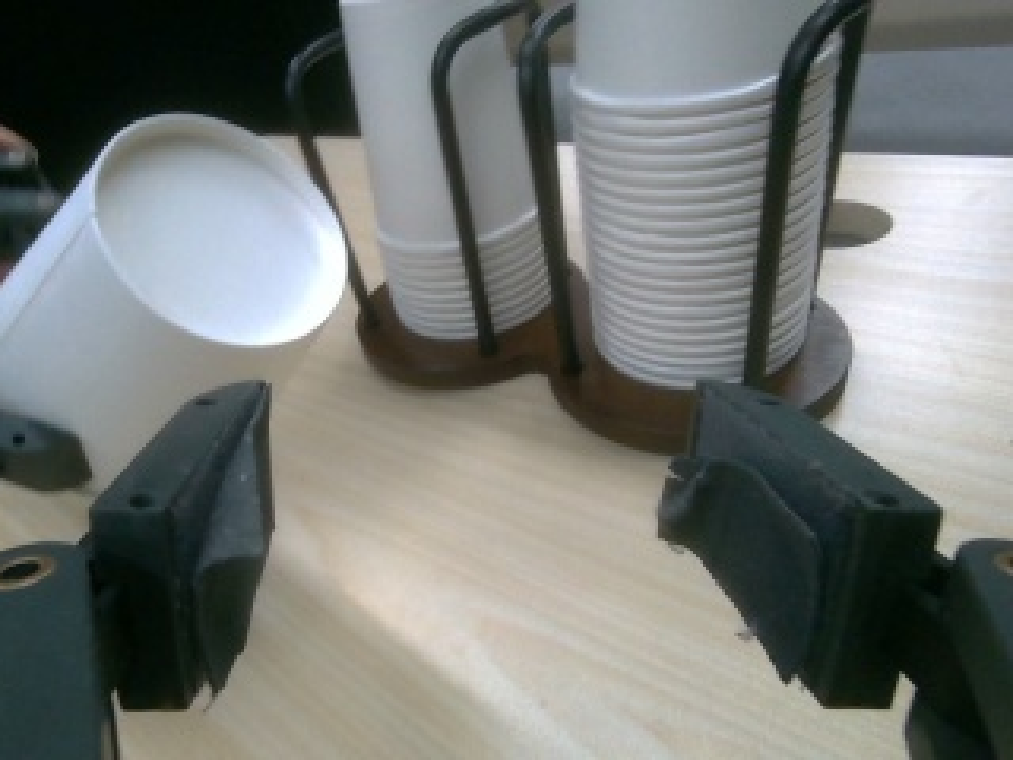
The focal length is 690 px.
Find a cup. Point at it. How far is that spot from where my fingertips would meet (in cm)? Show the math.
Where the fingertips would meet: pixel (471, 420), depth ≈ 11.2 cm
Cup: pixel (163, 270), depth ≈ 12.8 cm
Ahead = object depth − fingertip depth = 12.8 − 11.2 = 1.6 cm
Right of the fingertips ≈ -5.6 cm
Down from the fingertips ≈ -2.7 cm
Straight-line distance = √(ahead² + right² + down²) = √(1.6² + (-5.6)² + (-2.7)²) = 6.4 cm
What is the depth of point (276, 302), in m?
0.139
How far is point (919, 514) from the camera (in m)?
0.065
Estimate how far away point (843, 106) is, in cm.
20.9
